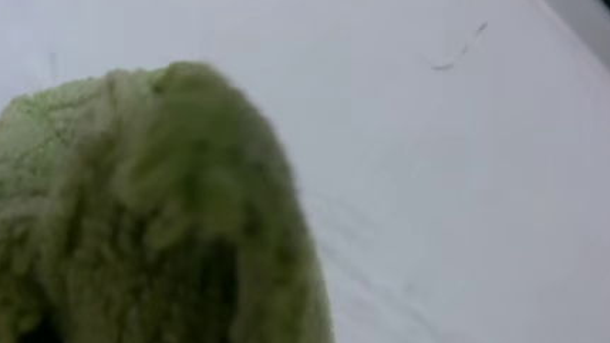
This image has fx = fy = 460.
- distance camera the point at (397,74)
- 295 millimeters
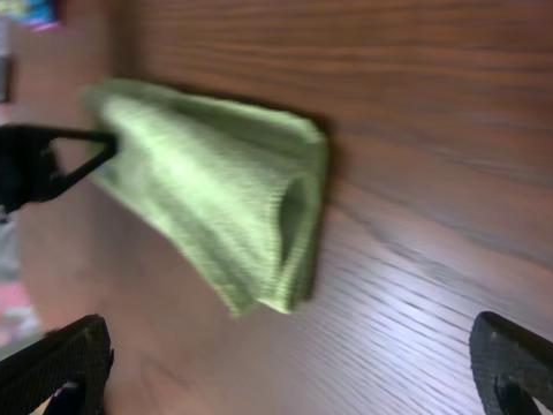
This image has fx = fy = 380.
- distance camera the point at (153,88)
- 307 millimeters
